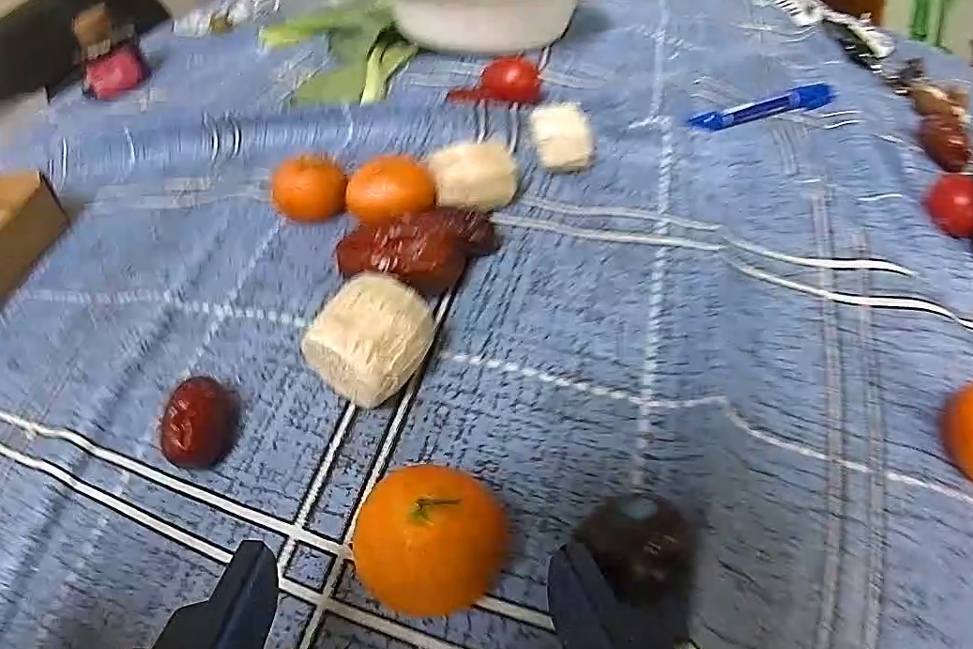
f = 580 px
width of the orange seen at column 431, row 532 in scene:
35 millimetres
the white bowl seen at column 524, row 10 depth estimate:
268 millimetres
the orange seen at column 431, row 532 depth estimate:
121 millimetres
